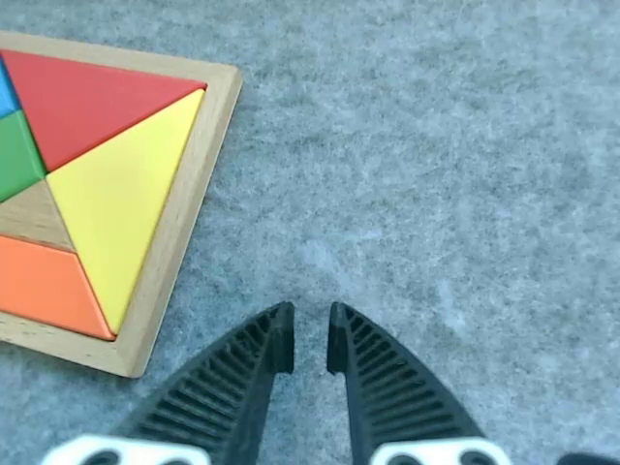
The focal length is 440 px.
The depth gap between the surface at 271,358 and the farther surface at 463,200 is 5cm.
The surface at 65,53 appears at a camera distance of 18cm.
The distance between the lens and the surface at 587,159 is 16cm.
Of the surface at 407,269 and the surface at 371,428, the one in front from the camera's view is the surface at 371,428.
Measured from the camera, the surface at 423,188 is 16cm away.
